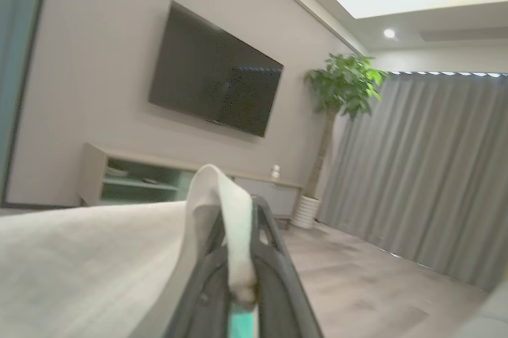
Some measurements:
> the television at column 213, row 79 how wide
About 71.7 cm.
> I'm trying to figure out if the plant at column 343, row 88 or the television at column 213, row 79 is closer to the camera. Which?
It's the television.
